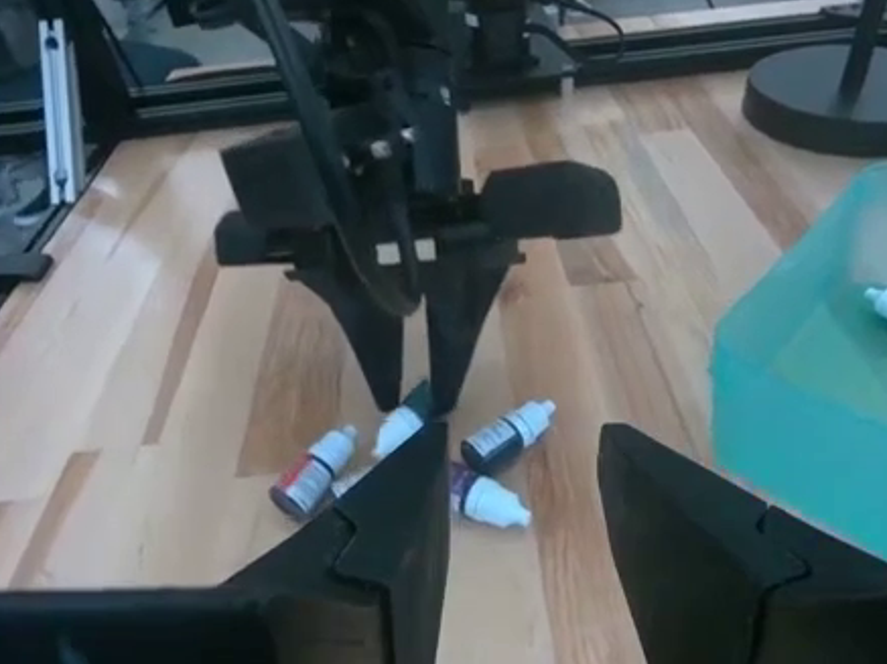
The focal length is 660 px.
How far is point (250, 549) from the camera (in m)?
0.277
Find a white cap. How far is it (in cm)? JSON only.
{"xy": [494, 506], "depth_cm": 26.6}
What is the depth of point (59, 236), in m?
0.485
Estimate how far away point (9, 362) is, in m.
0.381
